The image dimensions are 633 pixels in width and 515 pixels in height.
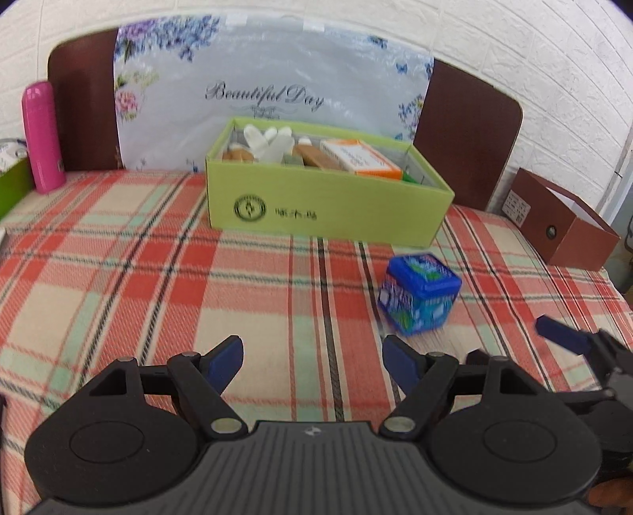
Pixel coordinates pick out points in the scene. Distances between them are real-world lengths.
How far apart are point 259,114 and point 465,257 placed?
0.363 metres

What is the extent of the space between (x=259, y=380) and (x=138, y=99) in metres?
0.429

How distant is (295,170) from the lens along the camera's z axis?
27.8cm

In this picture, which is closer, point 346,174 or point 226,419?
point 226,419

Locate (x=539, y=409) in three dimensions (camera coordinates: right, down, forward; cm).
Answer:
(5.9, 3.7, 5.3)

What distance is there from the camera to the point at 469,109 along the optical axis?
0.386 m

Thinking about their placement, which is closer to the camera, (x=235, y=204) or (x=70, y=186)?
(x=235, y=204)

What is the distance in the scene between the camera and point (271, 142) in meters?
0.384

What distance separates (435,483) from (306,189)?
0.932ft

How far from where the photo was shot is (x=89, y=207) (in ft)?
1.038

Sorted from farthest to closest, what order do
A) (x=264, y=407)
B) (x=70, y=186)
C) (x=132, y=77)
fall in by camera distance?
(x=70, y=186)
(x=132, y=77)
(x=264, y=407)

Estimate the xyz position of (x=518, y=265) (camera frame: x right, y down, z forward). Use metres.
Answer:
(0.331, -0.004, 0.388)

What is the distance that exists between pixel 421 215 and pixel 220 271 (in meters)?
0.234

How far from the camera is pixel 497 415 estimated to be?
55mm

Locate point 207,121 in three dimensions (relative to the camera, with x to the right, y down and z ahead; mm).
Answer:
(-158, -220, 384)

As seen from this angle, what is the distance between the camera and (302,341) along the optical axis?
0.240 metres

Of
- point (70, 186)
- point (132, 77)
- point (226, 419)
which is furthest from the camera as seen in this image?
point (70, 186)

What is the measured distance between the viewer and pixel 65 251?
0.826ft

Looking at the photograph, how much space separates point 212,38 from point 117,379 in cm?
42.3

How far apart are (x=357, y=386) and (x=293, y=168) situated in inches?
8.16

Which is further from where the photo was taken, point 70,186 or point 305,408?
point 70,186

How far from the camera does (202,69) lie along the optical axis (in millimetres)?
326

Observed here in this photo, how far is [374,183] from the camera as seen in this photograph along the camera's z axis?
0.294 metres
